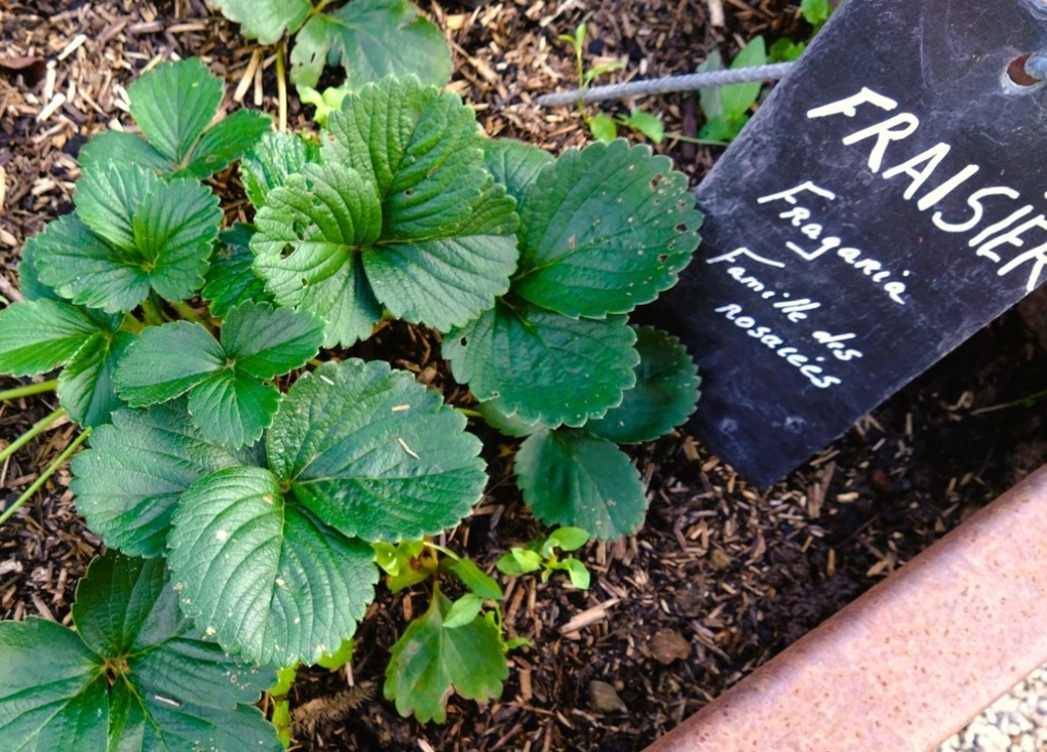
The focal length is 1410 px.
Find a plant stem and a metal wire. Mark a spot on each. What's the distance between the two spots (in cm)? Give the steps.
Plant stem: pixel (280, 87), depth ≈ 52.6 cm
Metal wire: pixel (669, 83), depth ≈ 49.9 cm
Offset in the image plane ≈ 14.2 cm
Depth offset = 52.6 - 49.9 = 2.7 cm
Straight-line distance = √(offset in the image plane² + depth offset²) = √(14.2² + 2.7²) = 14.5 cm
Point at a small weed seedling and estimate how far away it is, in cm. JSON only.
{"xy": [600, 118], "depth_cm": 54.3}
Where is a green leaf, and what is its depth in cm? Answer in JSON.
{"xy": [389, 216], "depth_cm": 45.9}
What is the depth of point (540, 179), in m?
0.471
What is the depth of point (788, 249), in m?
0.462
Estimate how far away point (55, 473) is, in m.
0.499
